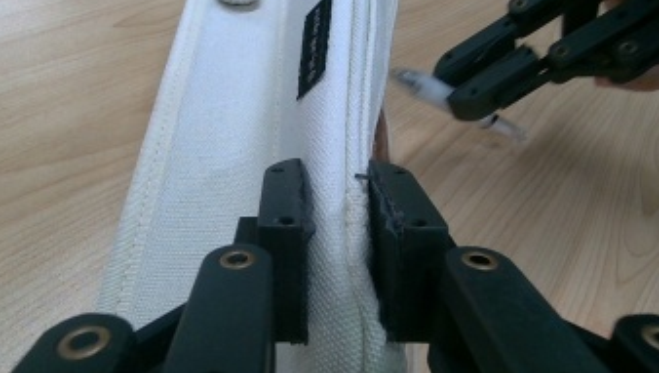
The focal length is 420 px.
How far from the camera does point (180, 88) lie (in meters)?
0.202

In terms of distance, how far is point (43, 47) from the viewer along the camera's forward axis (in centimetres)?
19.8

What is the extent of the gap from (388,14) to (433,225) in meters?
0.112

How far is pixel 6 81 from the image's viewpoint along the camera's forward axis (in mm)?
182

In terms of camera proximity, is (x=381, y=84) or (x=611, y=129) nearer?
(x=381, y=84)

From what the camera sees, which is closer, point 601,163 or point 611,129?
point 601,163

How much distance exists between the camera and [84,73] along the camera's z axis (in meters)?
0.198

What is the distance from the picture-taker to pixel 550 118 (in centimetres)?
30.7

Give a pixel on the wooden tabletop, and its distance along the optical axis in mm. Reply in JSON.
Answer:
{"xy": [12, 116], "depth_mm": 175}

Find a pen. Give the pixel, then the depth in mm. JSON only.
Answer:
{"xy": [422, 84], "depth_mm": 204}

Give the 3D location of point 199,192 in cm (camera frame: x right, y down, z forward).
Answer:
(-5.6, 0.3, 17.9)

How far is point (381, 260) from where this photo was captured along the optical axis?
95 millimetres

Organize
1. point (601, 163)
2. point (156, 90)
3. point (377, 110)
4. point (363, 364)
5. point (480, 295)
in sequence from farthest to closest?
point (601, 163) > point (156, 90) > point (377, 110) > point (363, 364) > point (480, 295)

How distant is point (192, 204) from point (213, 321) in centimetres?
12.3

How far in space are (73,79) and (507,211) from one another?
23.6 centimetres

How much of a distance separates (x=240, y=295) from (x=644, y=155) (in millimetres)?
357

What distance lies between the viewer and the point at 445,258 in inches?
3.12

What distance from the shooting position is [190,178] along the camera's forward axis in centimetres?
18.1

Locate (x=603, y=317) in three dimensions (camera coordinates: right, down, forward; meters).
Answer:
(0.144, 0.069, 0.226)
